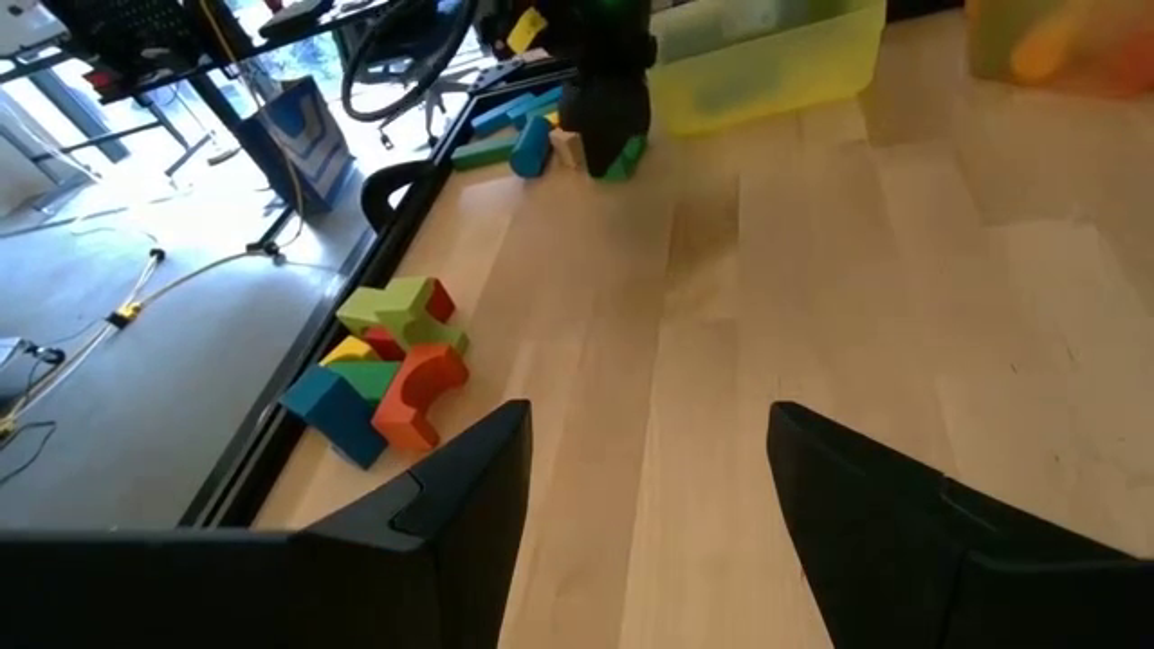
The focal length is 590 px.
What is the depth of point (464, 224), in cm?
52.0
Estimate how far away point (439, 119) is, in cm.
307.2
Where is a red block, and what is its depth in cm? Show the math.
Pixel: (435, 372)
Opposite edges: (397, 446), (448, 345)
Apparent size = √((448 − 397)² + (446 − 345)²) = 113 px
Actual size ≈ 6.8 cm
Depth = focal length × actual size ÷ apparent size = 590 × 6.8 ÷ 113 = 35.5 cm
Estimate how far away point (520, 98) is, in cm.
64.5
